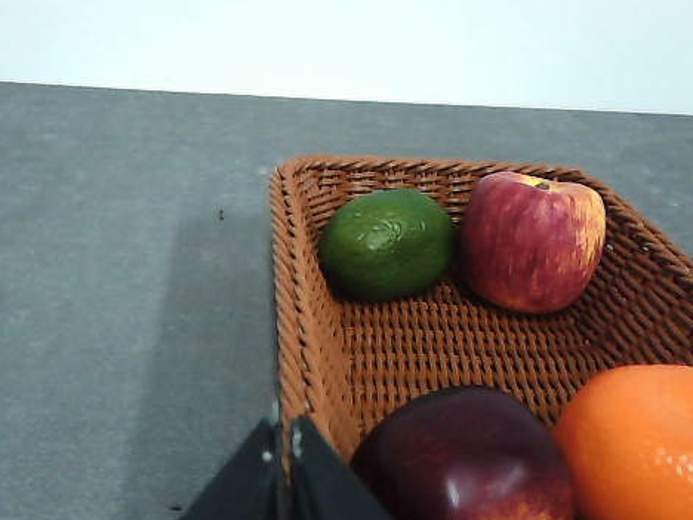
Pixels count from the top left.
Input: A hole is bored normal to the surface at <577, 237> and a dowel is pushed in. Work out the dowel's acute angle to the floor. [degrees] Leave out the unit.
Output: 27
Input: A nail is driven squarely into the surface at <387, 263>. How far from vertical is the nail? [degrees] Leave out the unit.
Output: 77
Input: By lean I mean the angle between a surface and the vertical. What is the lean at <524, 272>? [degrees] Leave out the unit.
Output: 4
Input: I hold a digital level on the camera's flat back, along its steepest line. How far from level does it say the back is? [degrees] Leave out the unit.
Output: 60
